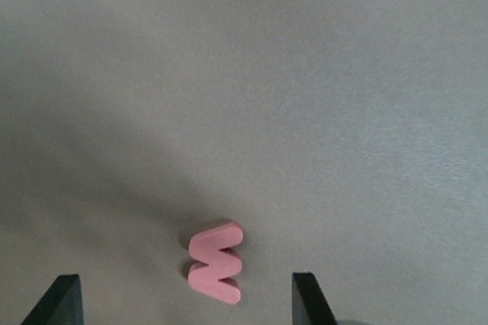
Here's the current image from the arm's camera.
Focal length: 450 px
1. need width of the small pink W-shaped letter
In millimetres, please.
The span of the small pink W-shaped letter from edge to edge is 19 mm.
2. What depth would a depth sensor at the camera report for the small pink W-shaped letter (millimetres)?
Seen from the camera, the small pink W-shaped letter lies at a depth of 202 mm.
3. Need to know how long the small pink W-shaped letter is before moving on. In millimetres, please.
The span of the small pink W-shaped letter along its longest direction is 33 mm.
